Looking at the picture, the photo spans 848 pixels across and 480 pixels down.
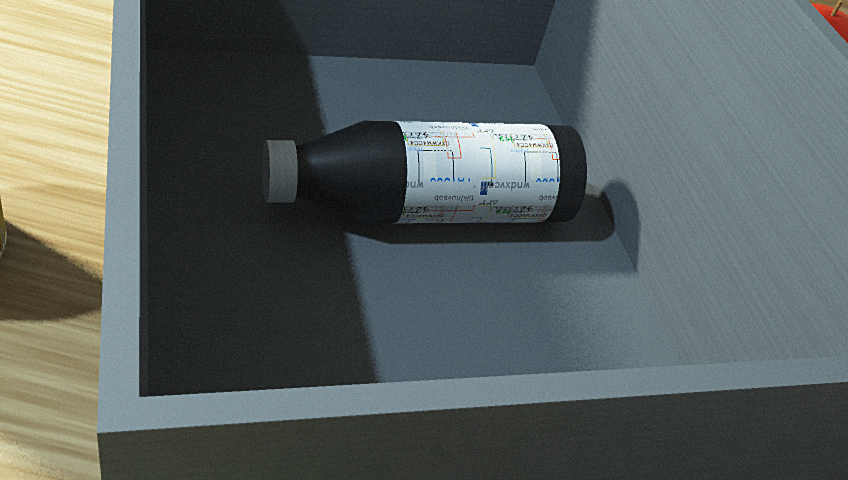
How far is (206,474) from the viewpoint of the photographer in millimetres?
187

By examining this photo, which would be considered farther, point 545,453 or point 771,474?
point 771,474

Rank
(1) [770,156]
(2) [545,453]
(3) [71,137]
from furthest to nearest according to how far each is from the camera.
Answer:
1. (3) [71,137]
2. (1) [770,156]
3. (2) [545,453]

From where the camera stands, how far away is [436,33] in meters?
0.571

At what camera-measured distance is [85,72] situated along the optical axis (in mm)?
514

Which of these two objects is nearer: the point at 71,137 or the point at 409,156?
the point at 409,156

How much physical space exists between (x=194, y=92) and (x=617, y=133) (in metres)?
0.236

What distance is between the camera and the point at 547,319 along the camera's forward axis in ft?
1.457

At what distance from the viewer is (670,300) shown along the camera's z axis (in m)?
0.449

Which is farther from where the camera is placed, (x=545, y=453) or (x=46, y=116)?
(x=46, y=116)

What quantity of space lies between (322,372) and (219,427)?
0.221 m

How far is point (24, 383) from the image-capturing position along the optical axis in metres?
0.367

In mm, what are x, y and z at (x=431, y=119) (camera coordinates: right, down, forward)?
(4, -71, 541)

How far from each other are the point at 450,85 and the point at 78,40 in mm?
222

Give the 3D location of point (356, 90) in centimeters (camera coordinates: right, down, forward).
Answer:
(-4.0, -8.9, 54.7)

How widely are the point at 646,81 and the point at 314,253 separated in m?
0.190

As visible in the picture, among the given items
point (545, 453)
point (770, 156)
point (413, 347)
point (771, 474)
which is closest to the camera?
point (545, 453)

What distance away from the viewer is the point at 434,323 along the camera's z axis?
42.8 centimetres

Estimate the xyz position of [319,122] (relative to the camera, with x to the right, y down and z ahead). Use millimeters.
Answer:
(-59, -66, 518)

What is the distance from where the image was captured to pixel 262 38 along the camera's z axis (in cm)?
54.8

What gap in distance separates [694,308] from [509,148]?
11.7 centimetres

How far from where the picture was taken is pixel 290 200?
0.441 meters

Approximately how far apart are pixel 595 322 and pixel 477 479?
24.7 cm
